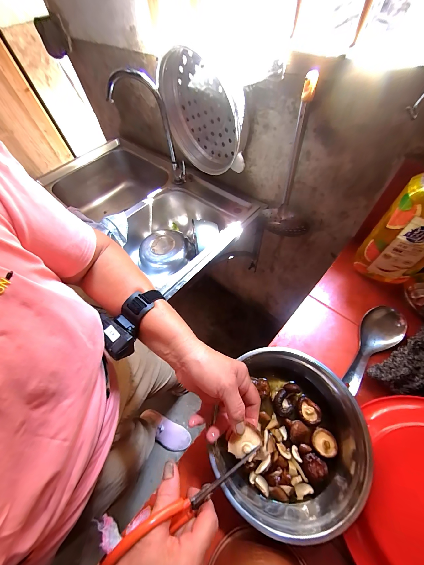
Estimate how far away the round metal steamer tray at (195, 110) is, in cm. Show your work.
Edge pixels: (183, 46), (222, 174)
Physical span ≈ 37.4 cm
Span in pixels = √((222 − 183)² + (174 − 46)²) = 134 px
Focal length ≈ 220 px
Depth = focal length × physical span / span in pixels = 220 × 37.4 / 134 = 61.4 cm
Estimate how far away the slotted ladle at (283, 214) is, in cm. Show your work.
Edge pixels: (310, 69), (298, 235)
Physical span ≈ 40.7 cm
Span in pixels = √((310 − 298)² + (235 − 69)²) = 166 px
Depth = focal length × physical span / span in pixels = 220 × 40.7 / 166 = 53.9 cm
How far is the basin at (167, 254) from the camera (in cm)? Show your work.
Edge pixels: (138, 254), (196, 254)
Physical span ≈ 20.1 cm
Span in pixels = 196 − 138 = 58 px
Depth = focal length × physical span / span in pixels = 220 × 20.1 / 58 = 76.2 cm
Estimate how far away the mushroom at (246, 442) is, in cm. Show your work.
Edge pixels: (228, 452), (257, 431)
Physical span ≈ 4.5 cm
Span in pixels = √((257 − 228)² + (452 − 431)²) = 36 px
Depth = focal length × physical span / span in pixels = 220 × 4.5 / 36 = 27.5 cm
